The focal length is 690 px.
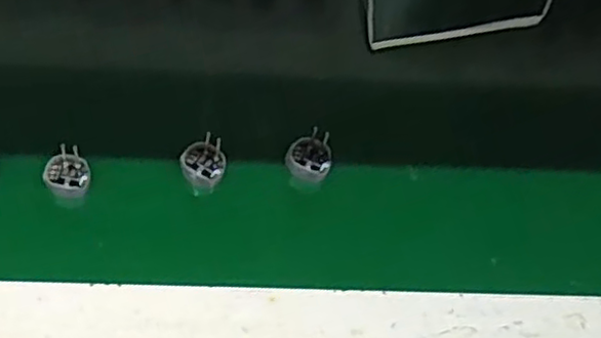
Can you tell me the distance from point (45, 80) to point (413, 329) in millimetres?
456

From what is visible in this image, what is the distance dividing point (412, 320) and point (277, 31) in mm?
360

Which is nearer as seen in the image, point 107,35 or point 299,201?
point 299,201

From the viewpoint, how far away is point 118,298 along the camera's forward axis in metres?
0.385

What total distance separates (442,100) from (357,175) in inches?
16.18

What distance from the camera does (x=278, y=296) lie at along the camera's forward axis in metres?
0.404

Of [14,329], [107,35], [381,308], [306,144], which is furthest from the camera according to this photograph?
[107,35]

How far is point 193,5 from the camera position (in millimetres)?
658

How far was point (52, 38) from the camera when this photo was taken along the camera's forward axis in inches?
25.92

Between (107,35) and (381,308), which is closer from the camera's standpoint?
(381,308)

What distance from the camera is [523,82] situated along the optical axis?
85.4 centimetres

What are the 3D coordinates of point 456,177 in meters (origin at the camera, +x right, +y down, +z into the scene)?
(0.102, 0.007, 0.488)

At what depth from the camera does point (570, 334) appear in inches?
16.74

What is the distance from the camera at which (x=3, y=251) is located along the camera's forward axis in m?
0.435

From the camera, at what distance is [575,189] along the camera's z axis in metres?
0.494

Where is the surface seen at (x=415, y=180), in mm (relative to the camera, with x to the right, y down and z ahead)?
(74, 9, 481)

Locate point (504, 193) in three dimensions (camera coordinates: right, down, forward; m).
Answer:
(0.134, 0.018, 0.495)

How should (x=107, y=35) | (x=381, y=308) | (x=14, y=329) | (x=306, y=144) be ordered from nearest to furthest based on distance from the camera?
(x=14, y=329) → (x=381, y=308) → (x=306, y=144) → (x=107, y=35)

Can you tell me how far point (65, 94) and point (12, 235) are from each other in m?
0.280

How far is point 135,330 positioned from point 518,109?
0.627m

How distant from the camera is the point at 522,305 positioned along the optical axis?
0.427 m

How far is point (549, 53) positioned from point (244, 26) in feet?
1.184

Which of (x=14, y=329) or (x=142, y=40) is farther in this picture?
(x=142, y=40)
